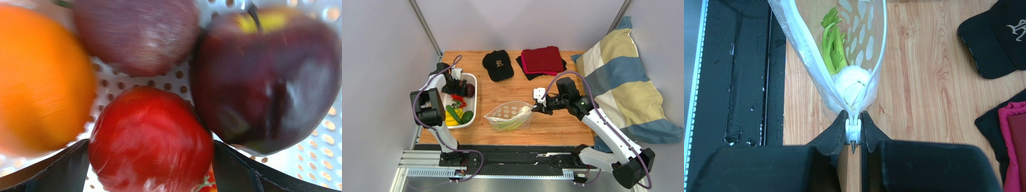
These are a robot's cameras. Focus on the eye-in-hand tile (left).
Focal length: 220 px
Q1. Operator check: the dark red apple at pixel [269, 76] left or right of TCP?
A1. right

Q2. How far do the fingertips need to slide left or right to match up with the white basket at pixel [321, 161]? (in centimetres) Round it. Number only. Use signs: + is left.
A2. -12

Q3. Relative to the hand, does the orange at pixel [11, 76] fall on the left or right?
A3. left

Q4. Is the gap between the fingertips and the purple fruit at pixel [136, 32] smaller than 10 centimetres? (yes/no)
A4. Yes.

